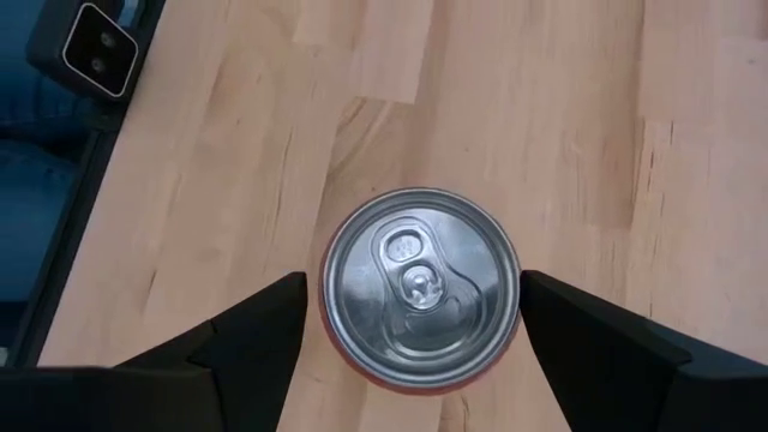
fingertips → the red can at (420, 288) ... 0.006 m
